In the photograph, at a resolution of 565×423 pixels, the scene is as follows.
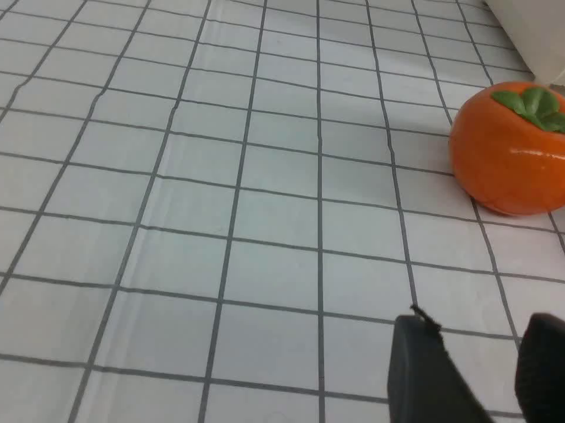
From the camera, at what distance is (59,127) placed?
0.30 m

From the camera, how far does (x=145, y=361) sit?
0.681 feet

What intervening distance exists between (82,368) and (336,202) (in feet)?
0.51

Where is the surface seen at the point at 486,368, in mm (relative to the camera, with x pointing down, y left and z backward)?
(69, -89, -236)

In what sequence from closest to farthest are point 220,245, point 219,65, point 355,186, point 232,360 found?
1. point 232,360
2. point 220,245
3. point 355,186
4. point 219,65

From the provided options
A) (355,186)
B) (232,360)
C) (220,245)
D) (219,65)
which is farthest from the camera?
(219,65)

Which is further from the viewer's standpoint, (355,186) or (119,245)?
(355,186)

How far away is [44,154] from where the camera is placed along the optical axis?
27.8 centimetres

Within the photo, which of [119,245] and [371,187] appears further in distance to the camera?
[371,187]

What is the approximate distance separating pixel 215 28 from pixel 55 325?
28.2cm

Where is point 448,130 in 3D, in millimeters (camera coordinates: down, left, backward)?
(-55, -114, -369)

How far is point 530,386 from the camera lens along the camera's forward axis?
10.8 cm

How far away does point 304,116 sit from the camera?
351mm

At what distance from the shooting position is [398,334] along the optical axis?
0.362 ft

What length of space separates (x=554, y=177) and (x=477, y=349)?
0.10 m

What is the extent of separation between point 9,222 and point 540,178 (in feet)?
0.86

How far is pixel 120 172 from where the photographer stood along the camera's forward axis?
0.917 ft

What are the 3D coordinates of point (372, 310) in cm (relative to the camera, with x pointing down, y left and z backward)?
(4.6, -4.2, -24.7)

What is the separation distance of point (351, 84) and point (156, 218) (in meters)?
0.20

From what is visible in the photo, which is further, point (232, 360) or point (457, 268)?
point (457, 268)

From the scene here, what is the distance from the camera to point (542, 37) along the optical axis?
397 mm

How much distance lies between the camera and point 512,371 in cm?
11.6
